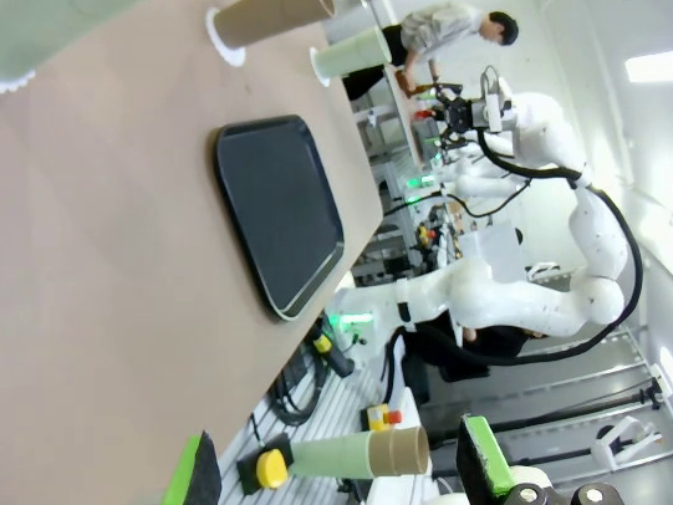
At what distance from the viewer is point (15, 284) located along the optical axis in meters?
0.25

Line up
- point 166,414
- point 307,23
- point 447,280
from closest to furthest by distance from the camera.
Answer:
point 166,414, point 307,23, point 447,280

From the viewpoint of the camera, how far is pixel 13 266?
0.822 feet

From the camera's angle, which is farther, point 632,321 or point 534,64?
point 534,64

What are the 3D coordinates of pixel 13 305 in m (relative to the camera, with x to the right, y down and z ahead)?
(-0.213, 0.033, 0.245)

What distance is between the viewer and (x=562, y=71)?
14.007 feet

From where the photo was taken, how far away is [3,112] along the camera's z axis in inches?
10.10

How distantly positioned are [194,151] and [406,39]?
2.34m

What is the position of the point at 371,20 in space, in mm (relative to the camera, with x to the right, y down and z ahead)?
(332, -2080, 3710)

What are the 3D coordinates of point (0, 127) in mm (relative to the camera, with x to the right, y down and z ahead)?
(-239, -94, 254)

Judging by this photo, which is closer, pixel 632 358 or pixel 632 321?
pixel 632 358

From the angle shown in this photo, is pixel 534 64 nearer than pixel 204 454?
No

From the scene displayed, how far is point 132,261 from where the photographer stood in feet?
1.19

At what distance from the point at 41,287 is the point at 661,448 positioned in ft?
12.01

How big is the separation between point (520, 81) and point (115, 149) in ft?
16.52

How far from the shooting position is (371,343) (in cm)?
114.2

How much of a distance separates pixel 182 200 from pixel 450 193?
2.19 metres

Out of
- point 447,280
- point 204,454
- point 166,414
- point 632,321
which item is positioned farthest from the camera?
point 632,321

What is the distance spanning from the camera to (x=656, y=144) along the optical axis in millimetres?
2931

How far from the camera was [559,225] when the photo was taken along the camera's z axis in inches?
176.88

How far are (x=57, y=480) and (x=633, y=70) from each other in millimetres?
4031

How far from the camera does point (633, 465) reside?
8.118 feet

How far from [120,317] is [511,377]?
431.5cm
